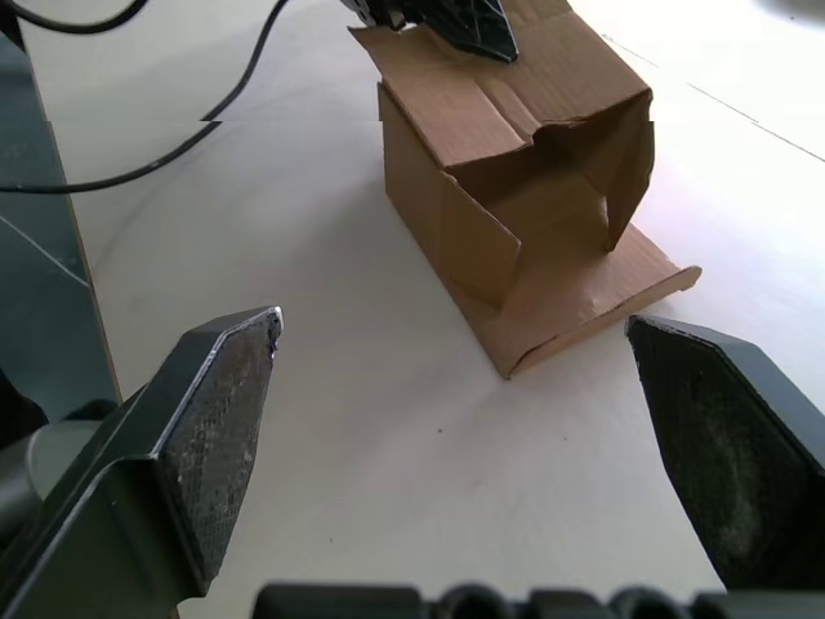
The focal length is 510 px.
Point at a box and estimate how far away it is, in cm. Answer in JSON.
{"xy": [565, 181], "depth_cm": 25.7}
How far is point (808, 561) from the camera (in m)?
0.058
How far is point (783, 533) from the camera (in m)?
0.061
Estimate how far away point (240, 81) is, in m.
0.335
